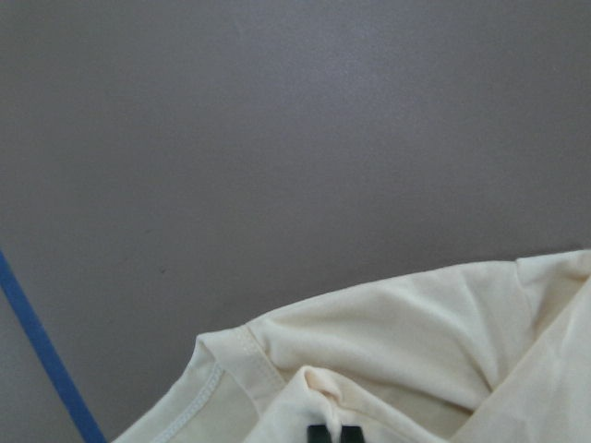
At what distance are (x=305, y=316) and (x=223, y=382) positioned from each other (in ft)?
0.155

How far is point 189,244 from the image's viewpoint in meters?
0.205

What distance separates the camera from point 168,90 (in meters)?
0.219

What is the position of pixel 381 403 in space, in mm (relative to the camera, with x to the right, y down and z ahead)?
(33, 71, 166)

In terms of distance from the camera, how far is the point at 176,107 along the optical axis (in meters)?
0.216

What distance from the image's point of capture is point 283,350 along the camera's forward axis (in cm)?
18.4

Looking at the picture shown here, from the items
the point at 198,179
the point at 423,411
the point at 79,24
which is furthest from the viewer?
the point at 79,24

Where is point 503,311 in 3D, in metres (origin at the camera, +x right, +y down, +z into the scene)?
(0.079, 0.035, 0.163)

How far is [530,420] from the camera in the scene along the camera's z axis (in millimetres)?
152

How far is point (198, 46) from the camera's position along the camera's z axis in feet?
0.715

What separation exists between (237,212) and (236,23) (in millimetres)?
96

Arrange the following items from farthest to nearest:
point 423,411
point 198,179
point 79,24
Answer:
point 79,24 > point 198,179 > point 423,411

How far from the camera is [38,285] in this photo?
22.2cm

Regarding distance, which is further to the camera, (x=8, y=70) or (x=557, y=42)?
(x=8, y=70)

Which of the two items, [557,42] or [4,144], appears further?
[4,144]

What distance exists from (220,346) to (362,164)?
4.01 inches

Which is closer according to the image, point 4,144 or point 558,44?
point 558,44

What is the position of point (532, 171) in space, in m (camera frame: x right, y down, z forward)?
(0.096, -0.020, 0.174)

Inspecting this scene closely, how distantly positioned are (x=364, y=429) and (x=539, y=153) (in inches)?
5.16

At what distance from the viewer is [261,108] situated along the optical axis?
0.206 m

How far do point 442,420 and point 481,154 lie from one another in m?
0.109

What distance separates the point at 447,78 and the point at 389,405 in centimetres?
14.1

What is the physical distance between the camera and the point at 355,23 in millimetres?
200
